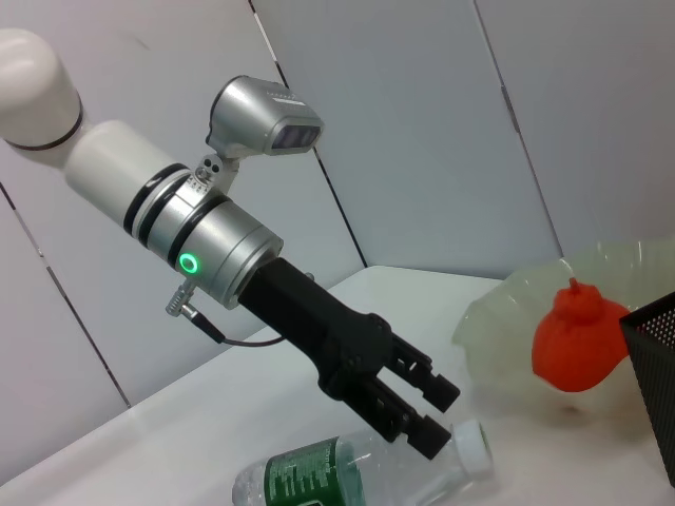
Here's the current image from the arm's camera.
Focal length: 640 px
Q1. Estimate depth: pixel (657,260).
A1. 53.3 centimeters.

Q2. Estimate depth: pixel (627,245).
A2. 55.9 centimeters.

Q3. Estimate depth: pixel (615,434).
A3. 42.5 centimeters.

